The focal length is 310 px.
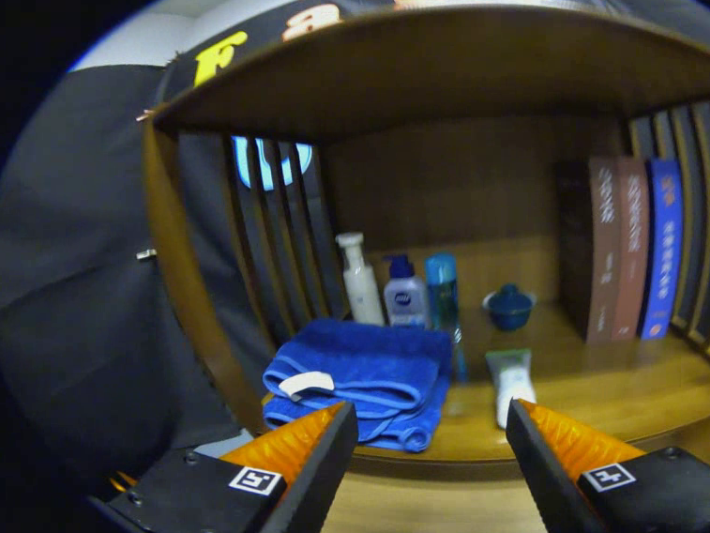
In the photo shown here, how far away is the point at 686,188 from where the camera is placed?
0.187 meters

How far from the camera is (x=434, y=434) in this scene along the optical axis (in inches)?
9.18

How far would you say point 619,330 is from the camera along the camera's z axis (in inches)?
10.62

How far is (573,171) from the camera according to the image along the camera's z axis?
293mm

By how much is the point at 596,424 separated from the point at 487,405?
11.3 cm

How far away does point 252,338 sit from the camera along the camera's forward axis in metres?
1.187

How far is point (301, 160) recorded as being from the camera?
1.636 feet

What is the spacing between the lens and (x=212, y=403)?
1104 mm

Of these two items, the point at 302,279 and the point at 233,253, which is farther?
the point at 233,253

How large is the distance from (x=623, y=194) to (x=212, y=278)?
4.046ft

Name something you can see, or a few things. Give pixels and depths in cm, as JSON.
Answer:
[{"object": "white tag", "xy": [308, 384], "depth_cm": 26.1}, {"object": "small blue lidded pot", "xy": [508, 305], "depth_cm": 37.1}, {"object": "translucent blue bottle", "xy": [443, 288], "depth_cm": 36.5}, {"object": "blue pump", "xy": [406, 293], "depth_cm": 41.8}, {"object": "white pump bottle", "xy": [359, 281], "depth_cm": 42.1}]

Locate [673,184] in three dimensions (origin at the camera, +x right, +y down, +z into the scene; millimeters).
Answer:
(336, -120, 187)

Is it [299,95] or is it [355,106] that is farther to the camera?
[355,106]

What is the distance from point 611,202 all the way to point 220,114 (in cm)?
42.8

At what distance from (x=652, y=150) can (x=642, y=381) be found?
401mm

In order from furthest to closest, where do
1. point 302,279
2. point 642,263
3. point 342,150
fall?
point 342,150, point 302,279, point 642,263

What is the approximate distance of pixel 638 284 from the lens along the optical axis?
0.245 m

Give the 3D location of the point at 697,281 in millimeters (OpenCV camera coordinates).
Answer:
(388, 10, 186)
